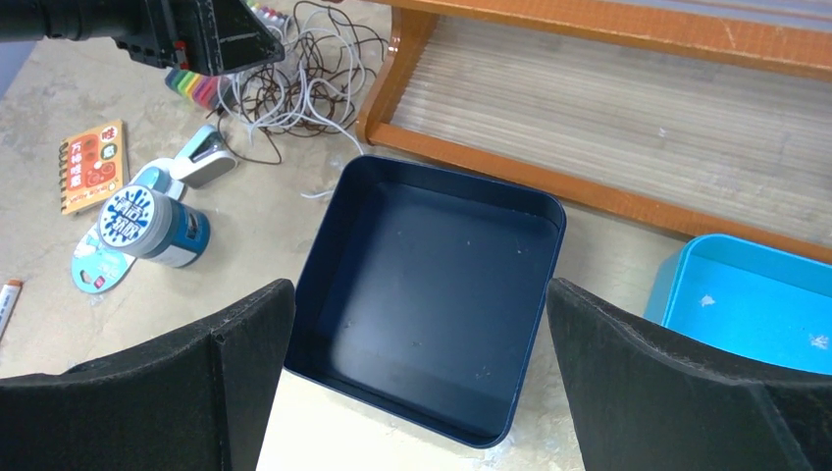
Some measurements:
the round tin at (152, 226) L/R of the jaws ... left
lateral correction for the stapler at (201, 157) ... left
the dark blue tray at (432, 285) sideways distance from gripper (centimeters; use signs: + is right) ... +0.9
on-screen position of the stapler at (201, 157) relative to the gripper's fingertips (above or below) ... above
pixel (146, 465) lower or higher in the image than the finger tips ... lower
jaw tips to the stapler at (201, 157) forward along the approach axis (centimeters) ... 26.2
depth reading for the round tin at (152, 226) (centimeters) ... 37.1
